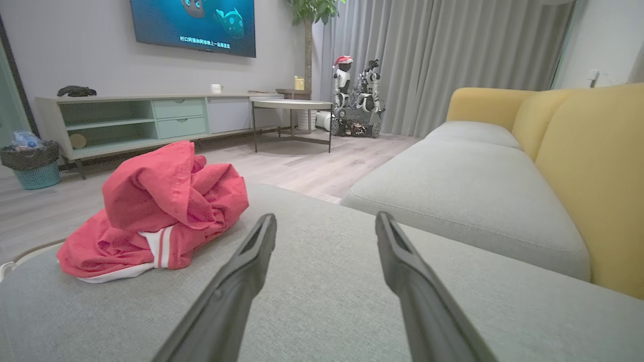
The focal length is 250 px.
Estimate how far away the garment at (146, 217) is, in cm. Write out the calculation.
Real span ≈ 14.0 cm
Edge pixels: (110, 177), (189, 264)
Span in the image = √((189 − 110)² + (264 − 177)²) = 118 px
Distance = focal length × real span / span in the image = 250 × 14.0 / 118 = 29.7 cm
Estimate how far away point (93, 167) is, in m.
1.78
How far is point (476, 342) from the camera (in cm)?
5.4
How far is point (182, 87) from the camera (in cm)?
224.5
